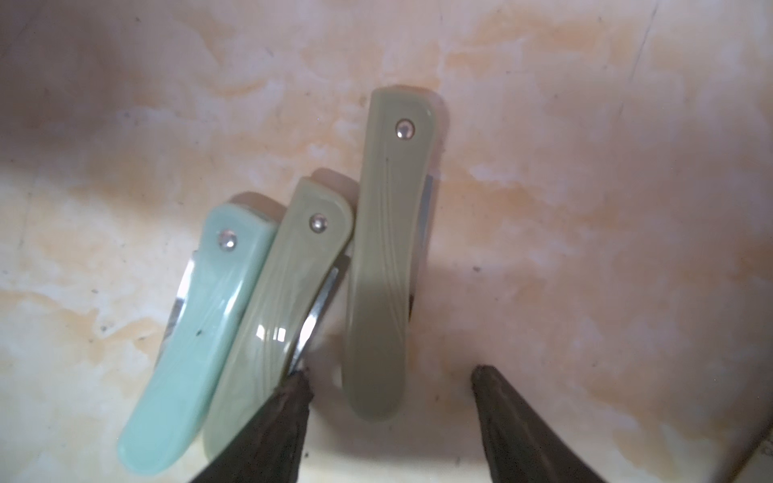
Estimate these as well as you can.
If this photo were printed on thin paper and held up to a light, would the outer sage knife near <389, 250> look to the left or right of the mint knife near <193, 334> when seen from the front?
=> right
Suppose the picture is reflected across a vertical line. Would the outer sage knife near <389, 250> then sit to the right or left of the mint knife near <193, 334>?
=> left
